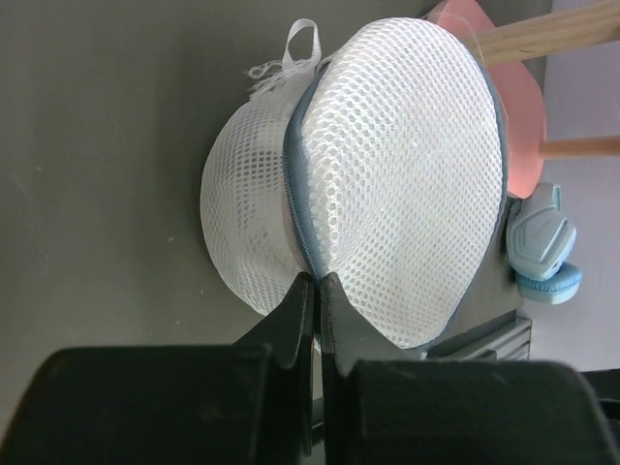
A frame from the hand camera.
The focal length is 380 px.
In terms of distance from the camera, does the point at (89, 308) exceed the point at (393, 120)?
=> Yes.
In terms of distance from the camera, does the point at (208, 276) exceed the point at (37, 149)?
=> Yes.
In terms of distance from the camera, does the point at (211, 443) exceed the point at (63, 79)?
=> No.
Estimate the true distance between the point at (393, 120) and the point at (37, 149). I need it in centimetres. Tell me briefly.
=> 16.2 centimetres
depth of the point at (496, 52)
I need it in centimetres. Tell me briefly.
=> The point at (496, 52) sits about 31.7 centimetres away.
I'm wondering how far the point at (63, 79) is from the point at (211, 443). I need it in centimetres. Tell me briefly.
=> Looks like 20.4 centimetres.
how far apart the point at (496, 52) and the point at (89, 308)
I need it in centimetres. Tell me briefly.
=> About 35.4 centimetres.
